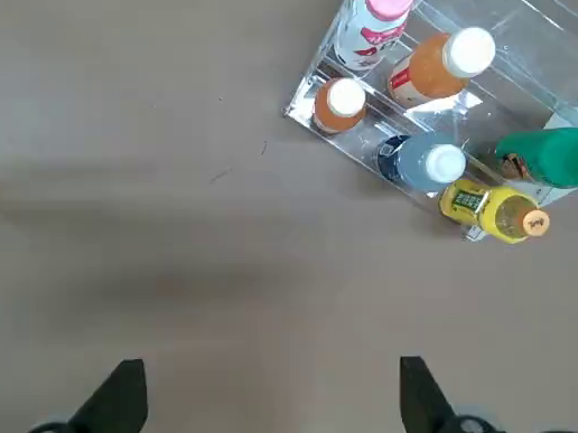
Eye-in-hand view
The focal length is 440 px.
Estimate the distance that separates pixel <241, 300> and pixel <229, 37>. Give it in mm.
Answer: Best guess: 403 mm.
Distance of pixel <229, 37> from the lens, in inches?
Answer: Close to 25.0 in.
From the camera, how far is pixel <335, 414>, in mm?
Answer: Its depth is about 720 mm.
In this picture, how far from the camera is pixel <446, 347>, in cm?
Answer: Its depth is about 69.9 cm.
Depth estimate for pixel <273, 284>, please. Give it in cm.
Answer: It's roughly 69.0 cm from the lens.
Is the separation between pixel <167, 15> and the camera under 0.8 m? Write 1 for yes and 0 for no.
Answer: 1
